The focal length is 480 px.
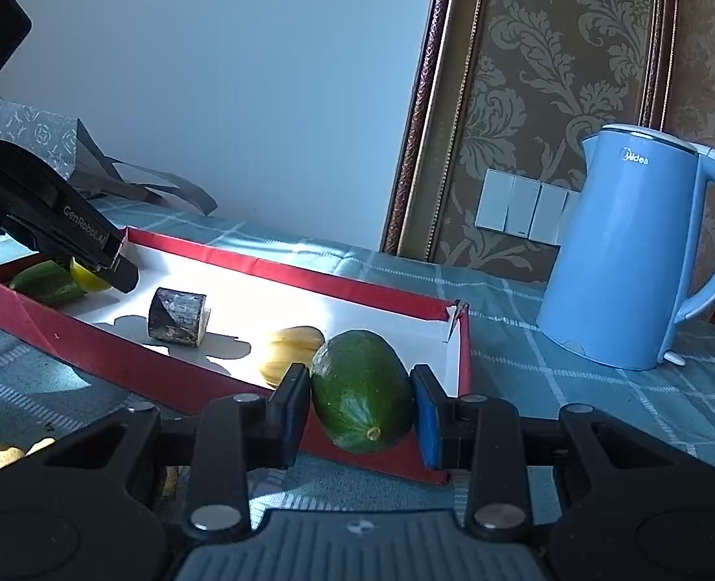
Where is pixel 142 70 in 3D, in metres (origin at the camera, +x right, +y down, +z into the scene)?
(-0.394, -0.394, 0.756)

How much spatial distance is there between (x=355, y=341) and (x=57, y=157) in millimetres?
579

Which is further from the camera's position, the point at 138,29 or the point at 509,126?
the point at 138,29

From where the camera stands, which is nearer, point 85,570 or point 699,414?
point 85,570

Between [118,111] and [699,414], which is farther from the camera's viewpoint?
[118,111]

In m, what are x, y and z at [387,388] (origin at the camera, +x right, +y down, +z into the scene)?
(0.008, 0.026, 0.125)

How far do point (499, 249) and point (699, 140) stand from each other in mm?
449

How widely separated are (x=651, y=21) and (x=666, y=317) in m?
0.529

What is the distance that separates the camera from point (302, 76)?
722 mm

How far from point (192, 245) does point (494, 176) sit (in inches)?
18.22

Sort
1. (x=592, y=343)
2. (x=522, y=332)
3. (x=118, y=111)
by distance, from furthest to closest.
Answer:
(x=118, y=111)
(x=522, y=332)
(x=592, y=343)

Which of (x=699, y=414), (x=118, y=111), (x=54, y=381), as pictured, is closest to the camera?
(x=54, y=381)

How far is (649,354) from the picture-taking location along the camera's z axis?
0.418 meters

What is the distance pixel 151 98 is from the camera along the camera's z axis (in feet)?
2.511

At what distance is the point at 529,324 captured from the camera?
1.612 feet

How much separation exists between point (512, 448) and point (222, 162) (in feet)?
2.562

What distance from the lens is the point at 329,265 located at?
21.88 inches

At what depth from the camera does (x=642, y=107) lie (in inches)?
24.94

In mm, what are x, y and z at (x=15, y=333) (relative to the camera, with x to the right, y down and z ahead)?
(-216, 31, 252)

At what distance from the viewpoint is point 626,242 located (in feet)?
1.346

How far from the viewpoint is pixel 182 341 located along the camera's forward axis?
0.293 meters

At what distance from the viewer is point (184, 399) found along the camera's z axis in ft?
0.770

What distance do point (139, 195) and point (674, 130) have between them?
2.999 ft
